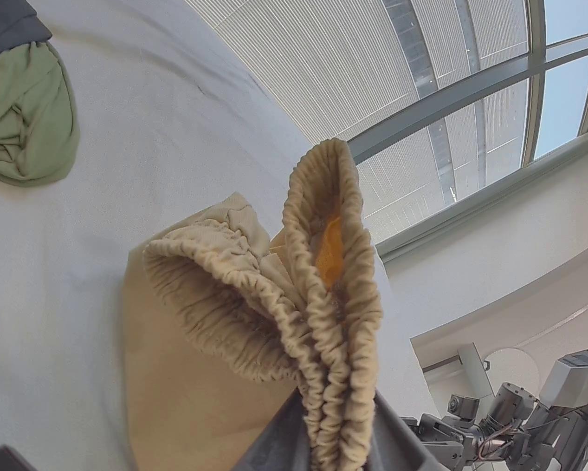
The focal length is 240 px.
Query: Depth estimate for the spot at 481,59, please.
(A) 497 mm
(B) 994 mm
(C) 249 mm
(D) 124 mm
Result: B
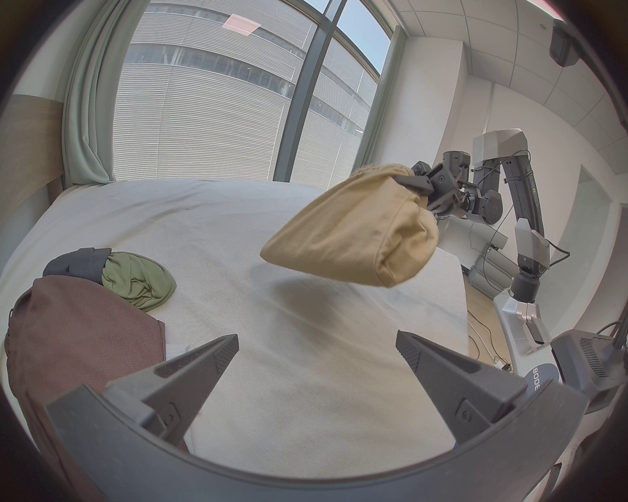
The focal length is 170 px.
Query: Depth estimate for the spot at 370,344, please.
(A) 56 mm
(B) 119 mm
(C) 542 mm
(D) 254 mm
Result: D
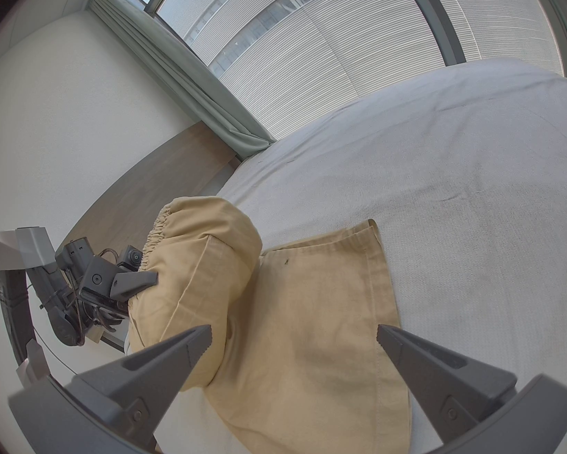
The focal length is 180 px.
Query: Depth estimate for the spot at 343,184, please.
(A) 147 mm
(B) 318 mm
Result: B
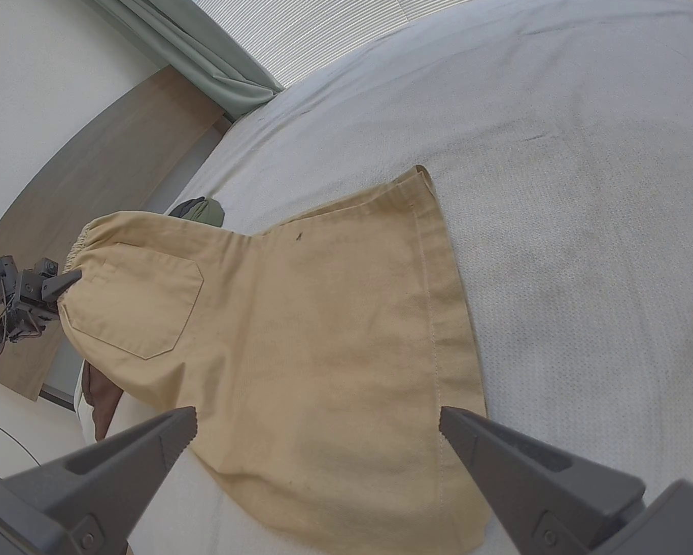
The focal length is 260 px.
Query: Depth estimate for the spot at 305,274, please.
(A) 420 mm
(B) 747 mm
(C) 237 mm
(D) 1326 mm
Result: C
